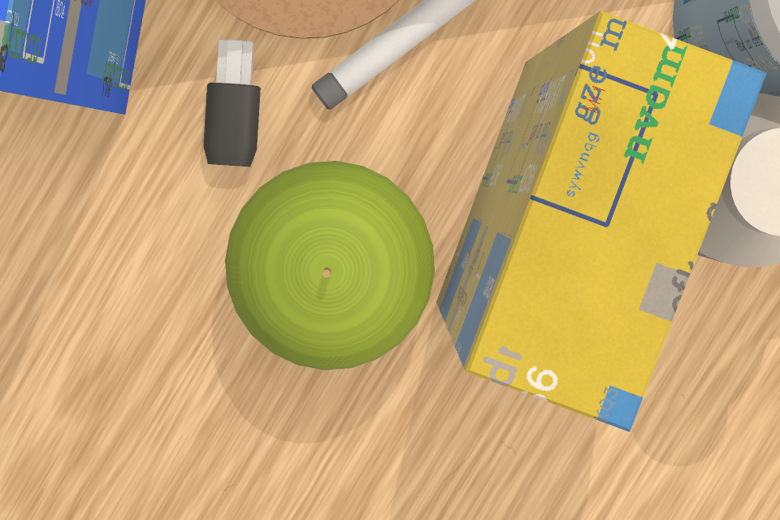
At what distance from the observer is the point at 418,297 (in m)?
0.520

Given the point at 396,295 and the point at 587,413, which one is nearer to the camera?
the point at 587,413

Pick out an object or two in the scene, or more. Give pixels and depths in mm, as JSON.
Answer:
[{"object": "box", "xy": [594, 214], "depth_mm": 375}]

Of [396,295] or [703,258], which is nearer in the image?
[396,295]

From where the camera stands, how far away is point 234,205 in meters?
0.565

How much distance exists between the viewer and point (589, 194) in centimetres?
37.5

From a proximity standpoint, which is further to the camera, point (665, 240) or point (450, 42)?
point (450, 42)

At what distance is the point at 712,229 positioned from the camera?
47.3cm

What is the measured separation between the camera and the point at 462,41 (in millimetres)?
562

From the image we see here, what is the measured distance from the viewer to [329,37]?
0.562 m

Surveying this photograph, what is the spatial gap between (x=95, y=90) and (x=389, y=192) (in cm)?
9.8

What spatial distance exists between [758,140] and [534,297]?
10.6cm

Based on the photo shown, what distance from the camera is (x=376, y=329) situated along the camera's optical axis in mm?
512

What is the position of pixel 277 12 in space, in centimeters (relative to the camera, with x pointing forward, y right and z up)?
(55.7, -3.9, 8.6)

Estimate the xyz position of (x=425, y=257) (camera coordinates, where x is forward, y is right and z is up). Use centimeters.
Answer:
(52.1, 1.1, 0.1)

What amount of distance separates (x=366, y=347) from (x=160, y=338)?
0.294 feet

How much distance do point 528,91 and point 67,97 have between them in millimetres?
141

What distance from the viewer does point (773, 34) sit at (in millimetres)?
443
